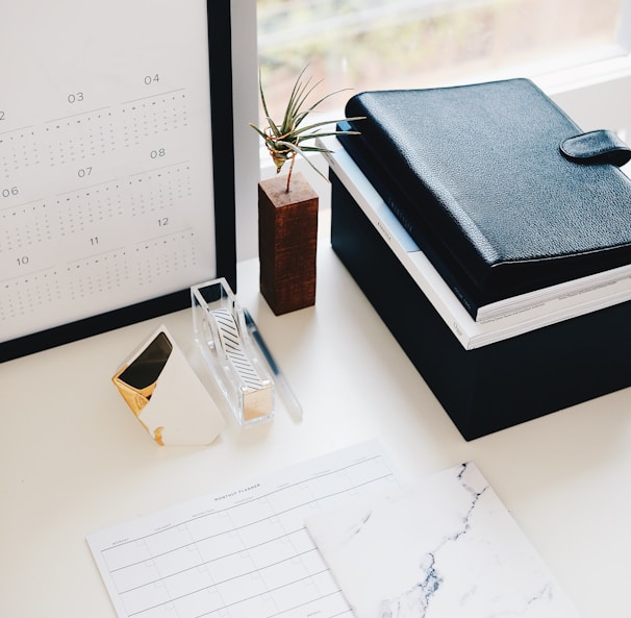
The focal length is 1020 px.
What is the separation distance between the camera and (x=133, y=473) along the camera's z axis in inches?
38.2

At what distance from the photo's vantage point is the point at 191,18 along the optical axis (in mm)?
931

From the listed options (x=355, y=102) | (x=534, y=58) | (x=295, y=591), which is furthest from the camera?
(x=534, y=58)

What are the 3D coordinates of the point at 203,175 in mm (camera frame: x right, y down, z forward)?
(-115, -137, 1047)

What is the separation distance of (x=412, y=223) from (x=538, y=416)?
235mm

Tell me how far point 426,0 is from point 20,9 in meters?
0.77

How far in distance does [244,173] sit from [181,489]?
391 millimetres

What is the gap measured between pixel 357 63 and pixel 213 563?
124 centimetres

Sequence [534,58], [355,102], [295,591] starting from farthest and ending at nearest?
1. [534,58]
2. [355,102]
3. [295,591]

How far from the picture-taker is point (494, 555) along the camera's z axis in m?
0.90

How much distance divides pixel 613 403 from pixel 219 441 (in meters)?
0.41

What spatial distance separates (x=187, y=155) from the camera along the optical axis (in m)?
1.02

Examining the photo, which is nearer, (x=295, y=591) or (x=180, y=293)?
(x=295, y=591)

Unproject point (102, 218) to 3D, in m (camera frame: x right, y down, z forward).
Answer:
(-0.21, -0.09, 1.02)

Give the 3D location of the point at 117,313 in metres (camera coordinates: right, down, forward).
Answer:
(-0.21, 0.00, 1.10)

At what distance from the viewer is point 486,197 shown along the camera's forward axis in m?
0.97

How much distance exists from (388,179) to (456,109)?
115 mm

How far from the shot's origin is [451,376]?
3.27ft

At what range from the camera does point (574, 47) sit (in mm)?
1710

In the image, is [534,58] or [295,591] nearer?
[295,591]

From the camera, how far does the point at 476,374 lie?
952mm

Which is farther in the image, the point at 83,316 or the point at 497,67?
the point at 497,67

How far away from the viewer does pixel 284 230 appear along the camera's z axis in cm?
106
